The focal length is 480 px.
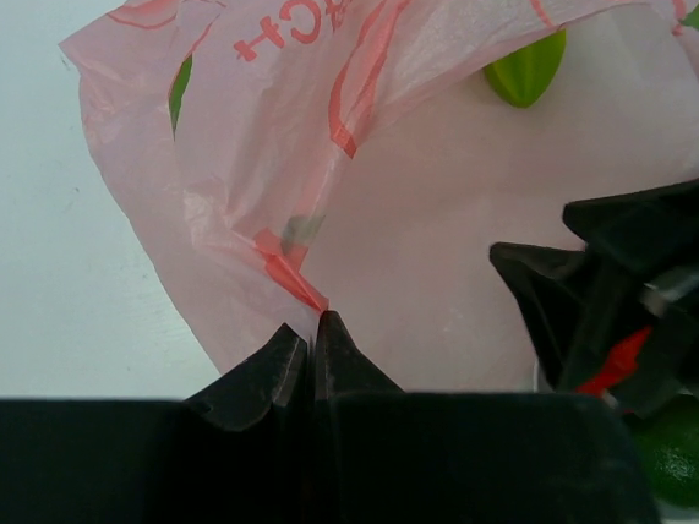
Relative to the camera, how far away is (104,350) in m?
0.354

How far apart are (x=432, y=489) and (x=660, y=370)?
0.596 feet

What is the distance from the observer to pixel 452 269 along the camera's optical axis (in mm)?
388

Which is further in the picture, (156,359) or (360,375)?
(156,359)

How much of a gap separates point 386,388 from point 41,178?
393mm

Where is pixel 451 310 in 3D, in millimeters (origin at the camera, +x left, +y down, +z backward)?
(-79, 38, -378)

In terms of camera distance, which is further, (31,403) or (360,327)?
(360,327)

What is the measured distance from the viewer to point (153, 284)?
0.367m

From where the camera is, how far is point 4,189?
368 mm

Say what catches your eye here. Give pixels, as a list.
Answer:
- green fruit [683,452]

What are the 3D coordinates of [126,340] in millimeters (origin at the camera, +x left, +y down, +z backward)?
(168, 59, -357)

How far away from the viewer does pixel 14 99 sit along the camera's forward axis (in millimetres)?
381

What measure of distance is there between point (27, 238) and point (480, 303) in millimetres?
355

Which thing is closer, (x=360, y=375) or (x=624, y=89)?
(x=360, y=375)

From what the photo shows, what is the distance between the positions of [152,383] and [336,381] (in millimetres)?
309

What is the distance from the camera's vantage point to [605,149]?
39.7 centimetres

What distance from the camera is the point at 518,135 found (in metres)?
0.402

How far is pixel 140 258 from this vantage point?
36.9 centimetres
